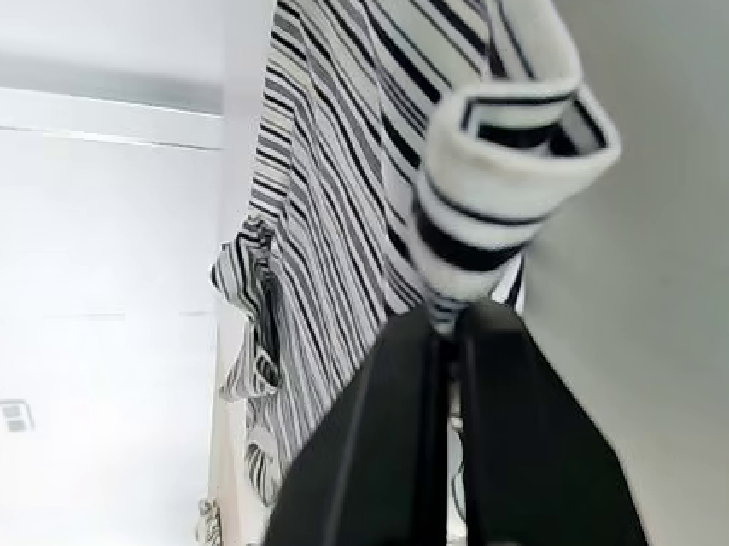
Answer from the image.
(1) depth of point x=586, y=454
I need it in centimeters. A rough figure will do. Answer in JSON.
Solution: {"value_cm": 6}
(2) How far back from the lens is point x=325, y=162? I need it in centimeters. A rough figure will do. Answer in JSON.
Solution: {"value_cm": 20}
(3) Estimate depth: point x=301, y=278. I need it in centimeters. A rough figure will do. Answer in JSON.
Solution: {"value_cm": 25}
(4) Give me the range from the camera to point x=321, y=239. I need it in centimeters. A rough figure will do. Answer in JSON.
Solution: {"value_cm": 21}
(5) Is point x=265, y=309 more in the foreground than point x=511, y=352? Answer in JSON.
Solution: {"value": false}
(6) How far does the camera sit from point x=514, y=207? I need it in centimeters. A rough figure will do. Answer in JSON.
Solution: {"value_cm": 6}
